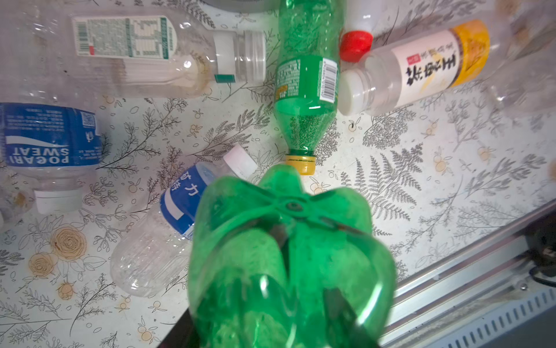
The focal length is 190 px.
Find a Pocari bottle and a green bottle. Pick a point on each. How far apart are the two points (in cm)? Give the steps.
Pocari bottle: pixel (151, 253), depth ≈ 17.6 cm
Green bottle: pixel (311, 19), depth ≈ 16.6 cm
Offset in the image plane ≈ 23.7 cm
Depth offset = 17.6 − 16.6 = 1.0 cm
Total distance = √(offset in the image plane² + depth offset²) = √(23.7² + 1.0²) = 23.7 cm
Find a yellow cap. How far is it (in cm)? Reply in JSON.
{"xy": [302, 162], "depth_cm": 18.7}
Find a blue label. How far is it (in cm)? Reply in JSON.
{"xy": [51, 135], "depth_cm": 16.0}
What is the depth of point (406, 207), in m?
0.24
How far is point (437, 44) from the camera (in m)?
0.17
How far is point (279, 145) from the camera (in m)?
0.23
